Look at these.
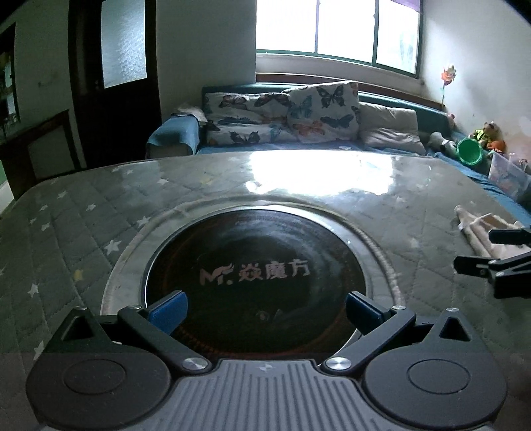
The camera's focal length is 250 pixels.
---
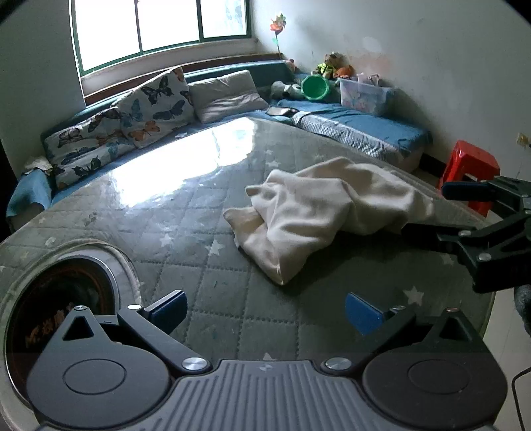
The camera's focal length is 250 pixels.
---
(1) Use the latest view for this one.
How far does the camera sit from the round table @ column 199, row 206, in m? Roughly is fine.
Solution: 0.4
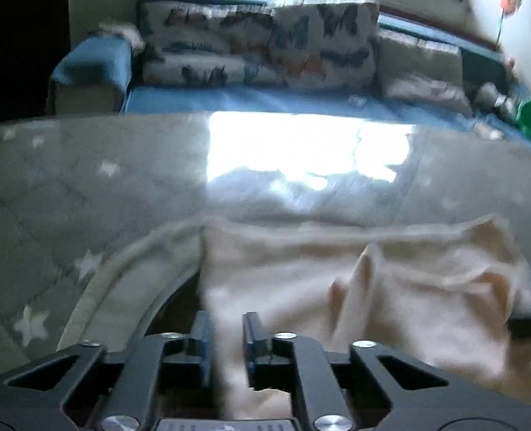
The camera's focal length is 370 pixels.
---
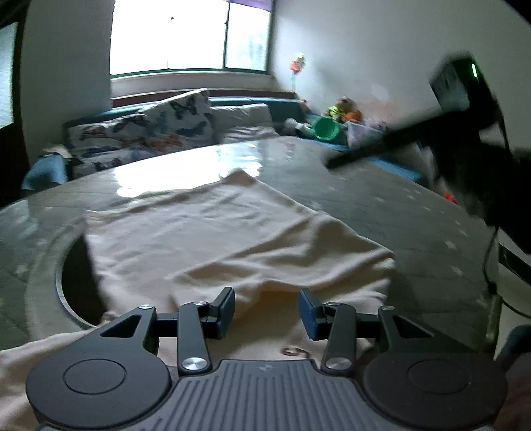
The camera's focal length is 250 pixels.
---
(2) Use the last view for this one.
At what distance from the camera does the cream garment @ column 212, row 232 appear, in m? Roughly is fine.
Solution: 0.3
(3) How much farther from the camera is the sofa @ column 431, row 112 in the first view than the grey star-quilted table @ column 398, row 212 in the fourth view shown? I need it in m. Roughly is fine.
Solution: 1.4
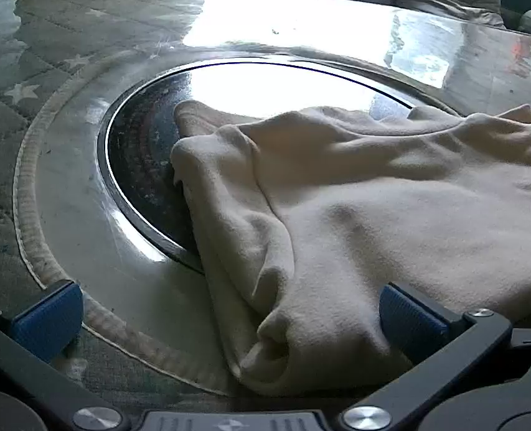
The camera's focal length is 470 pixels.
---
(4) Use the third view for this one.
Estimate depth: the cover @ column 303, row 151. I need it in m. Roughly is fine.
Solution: 0.4
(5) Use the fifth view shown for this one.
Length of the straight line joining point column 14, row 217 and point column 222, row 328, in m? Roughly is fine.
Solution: 0.1
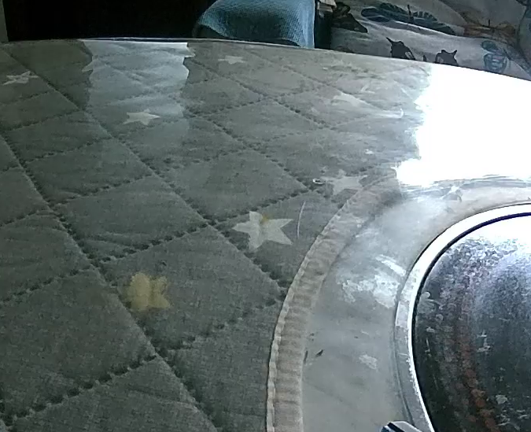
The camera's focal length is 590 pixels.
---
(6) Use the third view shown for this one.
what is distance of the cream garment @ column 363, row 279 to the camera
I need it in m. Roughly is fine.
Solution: 0.2
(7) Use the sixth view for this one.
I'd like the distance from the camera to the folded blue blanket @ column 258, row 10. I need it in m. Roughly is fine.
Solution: 1.2
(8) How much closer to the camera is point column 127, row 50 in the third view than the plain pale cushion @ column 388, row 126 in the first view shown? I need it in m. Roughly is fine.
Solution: 0.5
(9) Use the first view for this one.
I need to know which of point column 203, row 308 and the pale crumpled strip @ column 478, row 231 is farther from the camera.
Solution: pale crumpled strip @ column 478, row 231
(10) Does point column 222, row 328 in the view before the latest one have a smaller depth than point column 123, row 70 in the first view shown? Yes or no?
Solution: Yes.
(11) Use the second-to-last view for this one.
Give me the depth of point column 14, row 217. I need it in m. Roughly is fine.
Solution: 0.2
